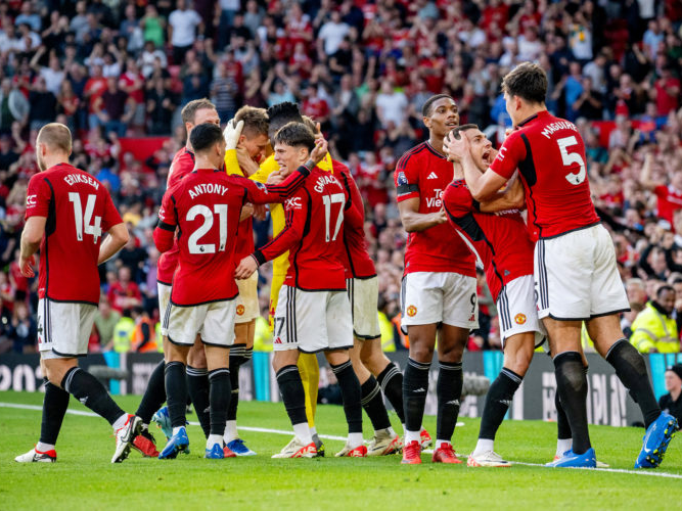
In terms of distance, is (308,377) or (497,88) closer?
(308,377)

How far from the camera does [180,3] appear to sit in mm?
55394

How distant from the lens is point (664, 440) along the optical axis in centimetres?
1482

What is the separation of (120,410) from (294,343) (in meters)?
1.44

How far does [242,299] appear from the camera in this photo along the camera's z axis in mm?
19020

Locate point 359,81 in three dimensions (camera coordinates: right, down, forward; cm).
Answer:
(41, -388, 5012)

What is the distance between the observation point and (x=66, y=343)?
1729 cm

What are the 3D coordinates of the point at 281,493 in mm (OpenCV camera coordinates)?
(-344, 1381, 13096)

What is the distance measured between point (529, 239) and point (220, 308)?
2.59 m

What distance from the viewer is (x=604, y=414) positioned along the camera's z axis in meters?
27.4

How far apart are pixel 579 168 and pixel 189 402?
9963 millimetres

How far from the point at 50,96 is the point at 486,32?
10.4m

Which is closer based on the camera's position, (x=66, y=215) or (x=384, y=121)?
(x=66, y=215)

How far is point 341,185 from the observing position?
704 inches

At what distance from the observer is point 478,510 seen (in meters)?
11.6

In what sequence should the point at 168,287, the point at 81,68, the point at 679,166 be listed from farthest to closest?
1. the point at 81,68
2. the point at 679,166
3. the point at 168,287

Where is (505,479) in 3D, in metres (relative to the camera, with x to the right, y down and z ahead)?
(1.02, 1.39, 13.93)

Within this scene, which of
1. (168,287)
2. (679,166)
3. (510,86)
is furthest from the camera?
(679,166)

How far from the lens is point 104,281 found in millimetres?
50182

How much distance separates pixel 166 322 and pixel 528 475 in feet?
13.2

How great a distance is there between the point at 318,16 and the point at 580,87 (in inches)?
395

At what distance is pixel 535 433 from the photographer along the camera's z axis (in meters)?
23.9
